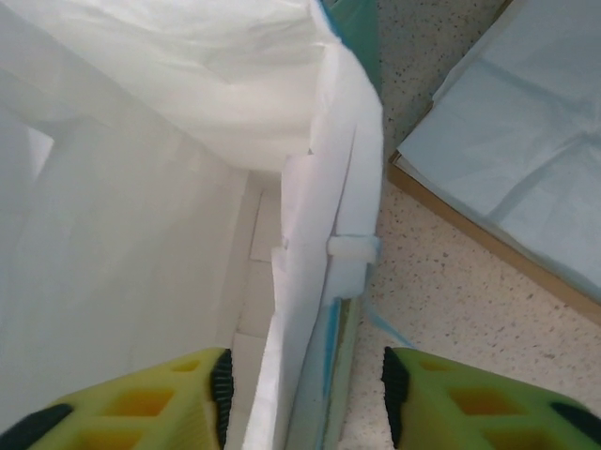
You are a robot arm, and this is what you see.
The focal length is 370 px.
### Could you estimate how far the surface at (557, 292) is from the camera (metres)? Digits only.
0.274

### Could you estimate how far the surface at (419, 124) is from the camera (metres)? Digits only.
0.285

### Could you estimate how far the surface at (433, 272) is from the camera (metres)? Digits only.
0.314

